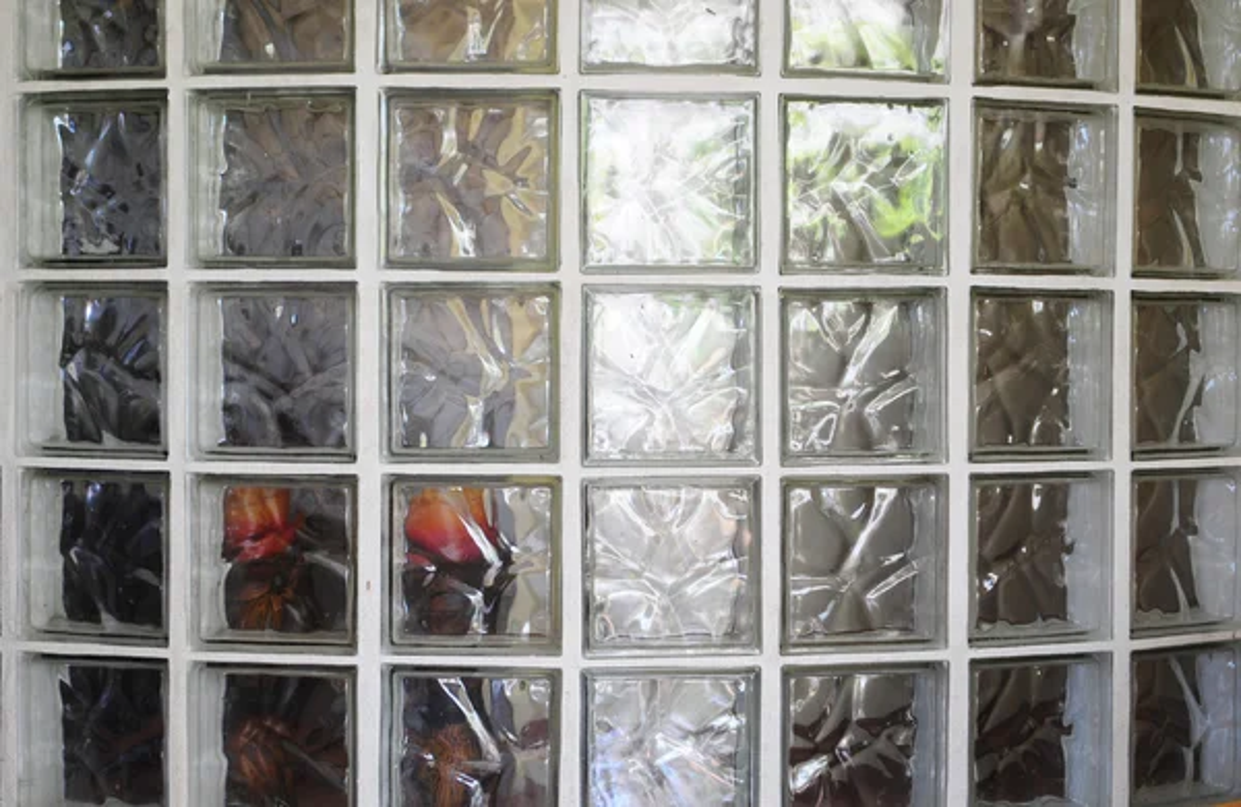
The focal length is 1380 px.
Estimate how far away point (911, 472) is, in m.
1.509
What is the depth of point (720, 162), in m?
1.520
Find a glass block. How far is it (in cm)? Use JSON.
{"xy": [669, 181], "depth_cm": 151.8}
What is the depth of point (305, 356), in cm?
151.0
